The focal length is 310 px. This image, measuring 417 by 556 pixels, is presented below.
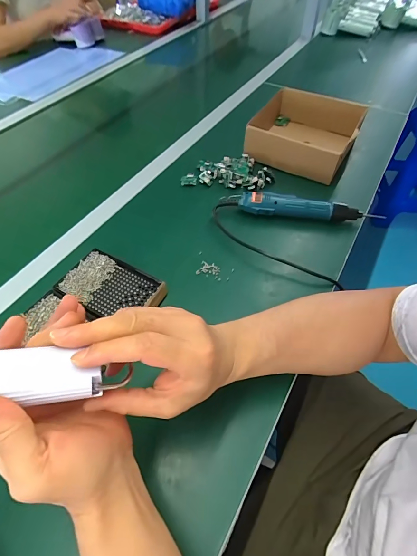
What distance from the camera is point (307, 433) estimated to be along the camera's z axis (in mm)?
463

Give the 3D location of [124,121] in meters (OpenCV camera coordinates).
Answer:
(-0.373, -0.694, 1.382)

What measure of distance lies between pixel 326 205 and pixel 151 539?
0.503 meters

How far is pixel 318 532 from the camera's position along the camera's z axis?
39.3 centimetres

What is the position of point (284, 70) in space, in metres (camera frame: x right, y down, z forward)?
(0.239, -0.652, 0.975)

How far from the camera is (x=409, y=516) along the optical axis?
300mm

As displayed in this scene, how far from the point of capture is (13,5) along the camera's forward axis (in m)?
1.119

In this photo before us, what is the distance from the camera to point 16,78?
118.4cm

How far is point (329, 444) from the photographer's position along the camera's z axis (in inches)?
17.83

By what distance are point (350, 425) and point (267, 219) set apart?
35.6 centimetres

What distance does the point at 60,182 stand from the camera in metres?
0.786

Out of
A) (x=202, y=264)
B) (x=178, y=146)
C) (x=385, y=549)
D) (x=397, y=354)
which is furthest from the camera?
(x=178, y=146)

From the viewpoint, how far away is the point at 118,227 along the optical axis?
525 mm

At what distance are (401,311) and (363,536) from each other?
0.264m

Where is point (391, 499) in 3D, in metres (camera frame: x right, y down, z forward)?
(0.190, 0.229, 0.322)

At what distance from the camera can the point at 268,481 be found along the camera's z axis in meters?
0.438

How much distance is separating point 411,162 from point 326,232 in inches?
44.93

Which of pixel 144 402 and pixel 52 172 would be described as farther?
pixel 52 172

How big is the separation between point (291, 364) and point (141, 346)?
18.9 cm

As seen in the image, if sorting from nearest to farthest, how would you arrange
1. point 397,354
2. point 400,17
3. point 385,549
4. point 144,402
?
point 144,402 < point 385,549 < point 397,354 < point 400,17

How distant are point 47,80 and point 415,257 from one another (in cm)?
189.9

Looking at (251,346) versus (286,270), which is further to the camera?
(286,270)

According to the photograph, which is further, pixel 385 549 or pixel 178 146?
pixel 178 146
